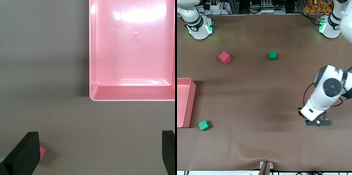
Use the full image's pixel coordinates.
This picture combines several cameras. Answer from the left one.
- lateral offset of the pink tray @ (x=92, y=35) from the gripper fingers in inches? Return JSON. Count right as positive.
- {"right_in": -1.6}
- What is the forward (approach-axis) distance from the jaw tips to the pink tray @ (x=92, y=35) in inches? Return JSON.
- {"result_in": 14.2}
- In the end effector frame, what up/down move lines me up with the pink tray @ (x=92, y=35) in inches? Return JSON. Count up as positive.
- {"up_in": 2.9}
